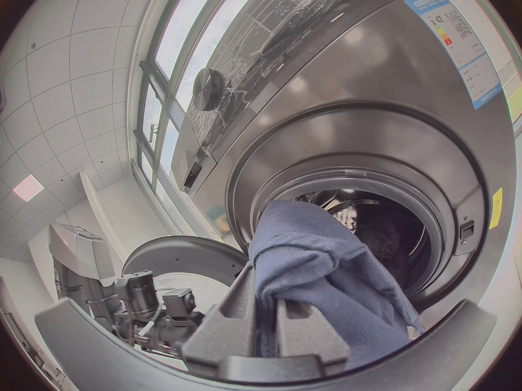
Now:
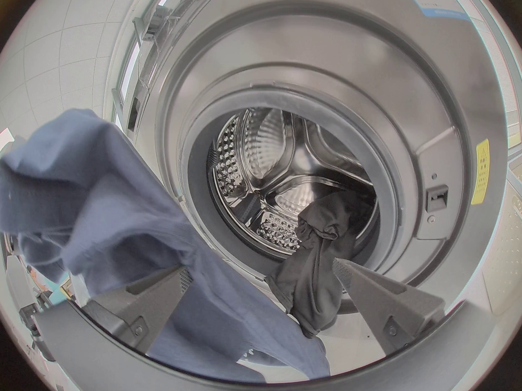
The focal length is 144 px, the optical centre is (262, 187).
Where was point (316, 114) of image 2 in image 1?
[396, 195]
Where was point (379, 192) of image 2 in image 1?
[431, 234]
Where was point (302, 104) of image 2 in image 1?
[386, 189]
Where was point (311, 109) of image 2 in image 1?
[392, 192]
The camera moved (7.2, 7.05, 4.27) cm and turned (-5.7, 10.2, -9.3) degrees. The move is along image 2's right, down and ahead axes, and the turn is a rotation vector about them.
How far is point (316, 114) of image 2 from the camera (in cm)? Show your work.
In image 1: (396, 195)
Lens distortion: too large to triangulate
Depth ≈ 9.6 cm
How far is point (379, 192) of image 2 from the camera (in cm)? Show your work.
In image 1: (431, 234)
Lens distortion: too large to triangulate
Depth ≈ 9.8 cm
